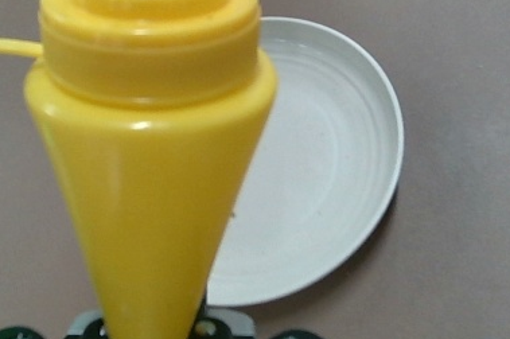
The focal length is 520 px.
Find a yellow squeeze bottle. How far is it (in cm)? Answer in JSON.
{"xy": [152, 82], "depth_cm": 7.2}
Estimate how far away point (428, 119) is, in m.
0.316
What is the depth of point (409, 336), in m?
0.258
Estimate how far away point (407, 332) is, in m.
0.259
